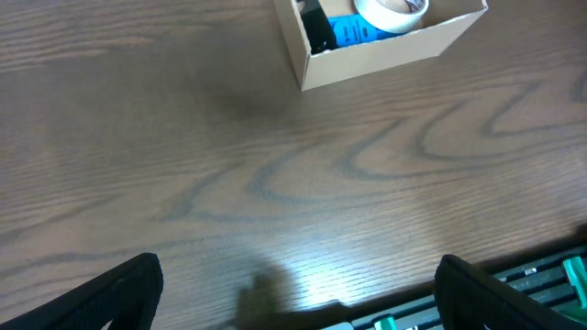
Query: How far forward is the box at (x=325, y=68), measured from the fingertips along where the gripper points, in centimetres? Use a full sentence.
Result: In the gripper's forward direction, the gap from the tips to the box at (x=325, y=68) measures 25.4 centimetres.
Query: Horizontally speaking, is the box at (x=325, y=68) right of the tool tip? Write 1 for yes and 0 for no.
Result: 1
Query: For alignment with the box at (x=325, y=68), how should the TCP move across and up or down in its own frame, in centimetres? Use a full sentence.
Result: The alignment correction needed for the box at (x=325, y=68) in gripper coordinates is 3.1 centimetres to the right and 2.6 centimetres up.
